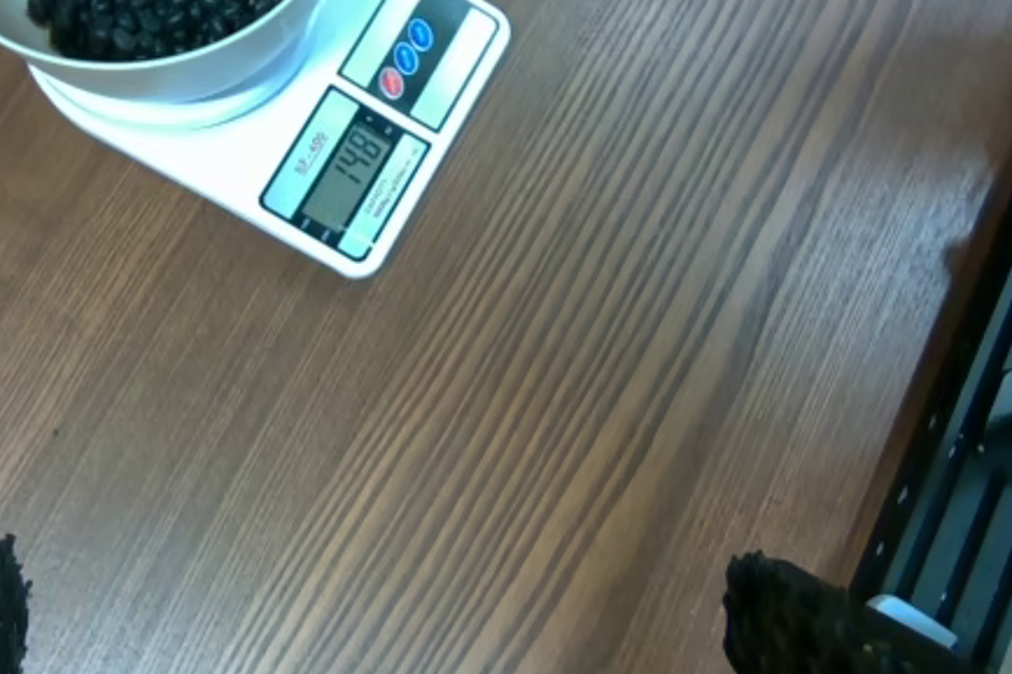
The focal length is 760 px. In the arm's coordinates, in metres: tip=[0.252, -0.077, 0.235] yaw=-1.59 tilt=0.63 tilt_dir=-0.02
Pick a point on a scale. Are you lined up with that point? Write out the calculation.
Scale: at (369, 145)
Where the gripper would land if lowered vertically: (389, 491)
Offset right in the image ≈ -0.012 m
Offset up in the image ≈ 0.158 m
Image right, in the arm's axes = (cos(yaw), sin(yaw)) = (cos(-1.59), sin(-1.59)) = (-0.019, -1.000)
Image up, in the arm's axes = (-sin(yaw), cos(yaw)) = (1.000, -0.019)
Move = offset right · image right + offset up · image up = -0.012 · (-0.019, -1.000) + 0.158 · (1.000, -0.019) = (0.158, 0.009) m
New position = tip + move = (0.252, -0.077) + (0.158, 0.009) = (0.410, -0.068) m
Length of the move = √(0.158² + 0.009²) = 0.158 m
Lined up (within 0.02 m)? 0.158 ≥ 0.02, so no
